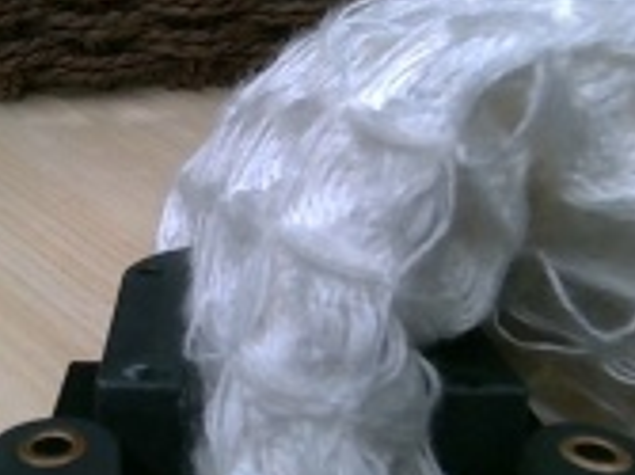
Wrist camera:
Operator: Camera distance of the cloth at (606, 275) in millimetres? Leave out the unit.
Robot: 88
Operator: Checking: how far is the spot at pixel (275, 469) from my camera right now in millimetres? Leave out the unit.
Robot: 70
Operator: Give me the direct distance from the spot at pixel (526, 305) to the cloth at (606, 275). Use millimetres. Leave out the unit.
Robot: 9
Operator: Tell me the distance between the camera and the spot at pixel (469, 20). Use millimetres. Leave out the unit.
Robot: 80
